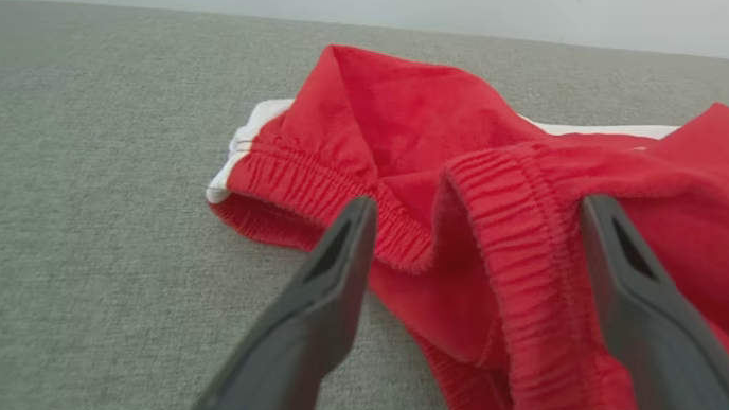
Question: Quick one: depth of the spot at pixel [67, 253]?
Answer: Approx. 19 cm.

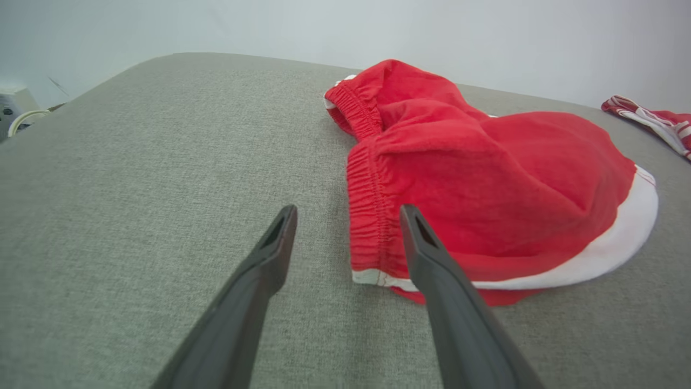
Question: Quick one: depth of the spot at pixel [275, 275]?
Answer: Approx. 8 cm.

